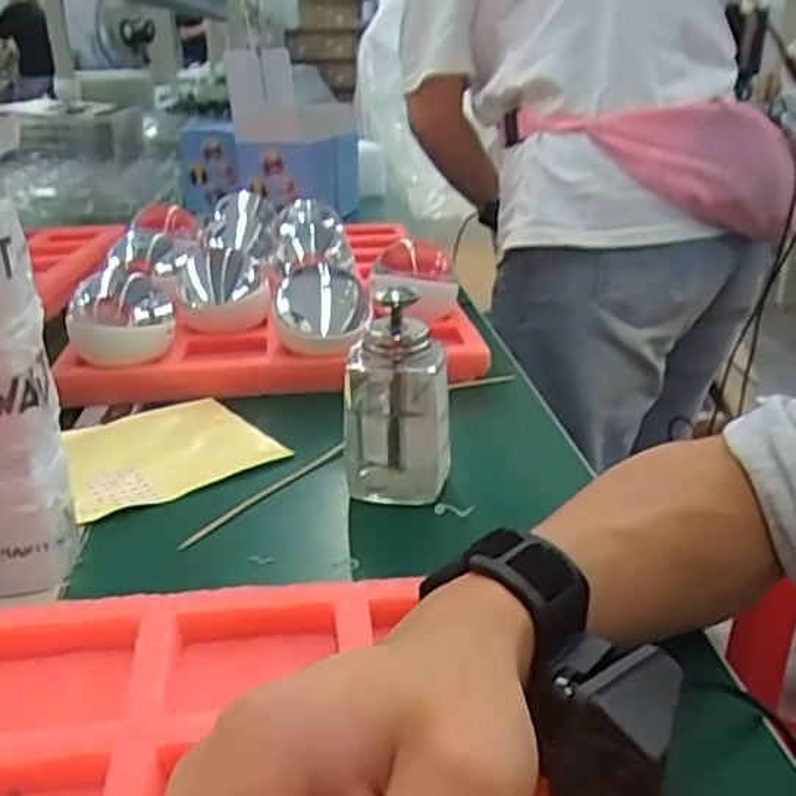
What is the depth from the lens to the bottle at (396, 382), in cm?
47.9
